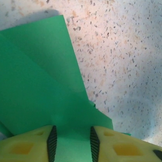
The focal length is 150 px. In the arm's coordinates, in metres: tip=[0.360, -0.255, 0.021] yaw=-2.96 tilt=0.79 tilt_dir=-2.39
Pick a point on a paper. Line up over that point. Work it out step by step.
Paper: pixel (25, 85)
Spot straight below the gripper: (64, 128)
Gap right in the picture ≈ -0.026 m
Gap up in the picture ≈ 0.031 m
Picture right, in the arm's axes = (cos(yaw), sin(yaw)) = (cos(-2.96), sin(-2.96)) = (-0.984, -0.181)
Picture up, in the arm's axes = (-sin(yaw), cos(yaw)) = (0.181, -0.984)
Move = gap right × picture right + gap up × picture up = -0.026 × (-0.984, -0.181) + 0.031 × (0.181, -0.984) = (0.031, -0.026) m
New position = tip + move = (0.360, -0.255) + (0.031, -0.026) = (0.391, -0.281) m
Length of the move = √(0.031² + (-0.026)²) = 0.040 m
Lined up already (within 0.02 m)? 0.040 ≥ 0.02, so no
